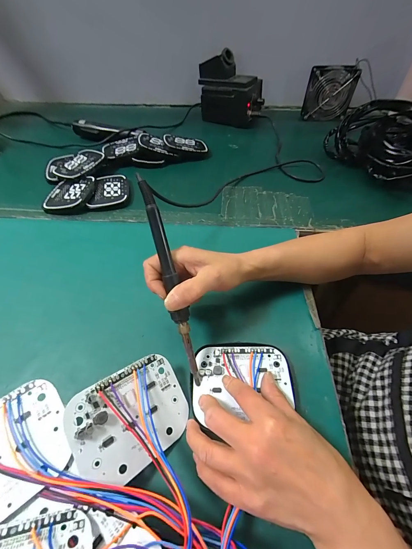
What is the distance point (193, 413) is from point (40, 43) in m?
1.056

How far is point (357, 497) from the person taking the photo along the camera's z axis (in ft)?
0.549

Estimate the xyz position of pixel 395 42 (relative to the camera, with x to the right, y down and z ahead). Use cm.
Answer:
(53.0, -65.1, 68.8)

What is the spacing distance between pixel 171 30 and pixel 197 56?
0.097 m

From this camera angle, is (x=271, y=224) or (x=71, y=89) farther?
(x=71, y=89)

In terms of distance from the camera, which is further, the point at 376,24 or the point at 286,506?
the point at 376,24

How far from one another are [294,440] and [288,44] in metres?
0.804

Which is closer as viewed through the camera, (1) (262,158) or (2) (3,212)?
(2) (3,212)

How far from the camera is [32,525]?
165 millimetres

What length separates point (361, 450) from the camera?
329 millimetres

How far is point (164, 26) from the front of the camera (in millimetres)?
547

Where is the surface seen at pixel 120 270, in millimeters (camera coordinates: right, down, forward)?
(-128, -6, 368)

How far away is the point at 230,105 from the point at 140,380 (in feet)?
2.379

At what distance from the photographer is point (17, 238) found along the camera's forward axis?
42.1 centimetres

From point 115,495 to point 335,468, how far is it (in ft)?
0.535

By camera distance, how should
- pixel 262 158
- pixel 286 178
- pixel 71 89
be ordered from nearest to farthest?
pixel 286 178 → pixel 262 158 → pixel 71 89

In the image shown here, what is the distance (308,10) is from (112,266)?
2.142 ft

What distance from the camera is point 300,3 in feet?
1.547

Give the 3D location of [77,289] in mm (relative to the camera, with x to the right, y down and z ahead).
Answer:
(-180, 20, 345)

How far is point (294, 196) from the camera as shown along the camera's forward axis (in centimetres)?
49.4

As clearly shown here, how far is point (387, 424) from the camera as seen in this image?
0.312 meters

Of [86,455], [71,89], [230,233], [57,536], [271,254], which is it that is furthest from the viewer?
[71,89]

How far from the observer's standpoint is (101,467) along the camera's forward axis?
19.8 cm
